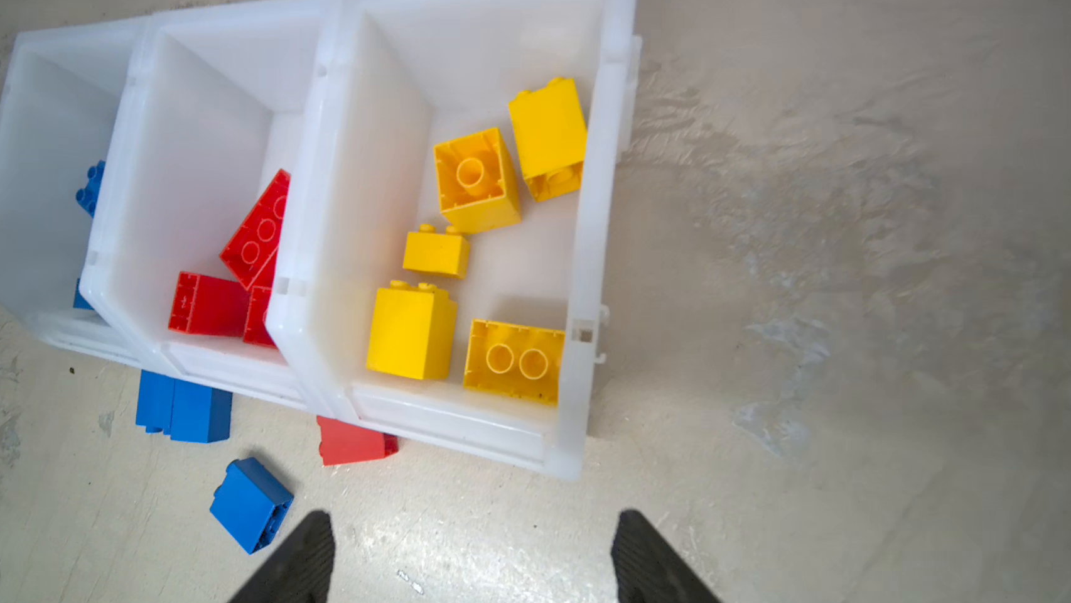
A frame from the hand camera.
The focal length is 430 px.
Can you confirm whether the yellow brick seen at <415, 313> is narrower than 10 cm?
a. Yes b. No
a
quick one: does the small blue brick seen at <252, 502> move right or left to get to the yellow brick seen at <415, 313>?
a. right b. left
a
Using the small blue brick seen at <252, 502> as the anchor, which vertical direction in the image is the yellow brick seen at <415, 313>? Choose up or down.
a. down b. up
b
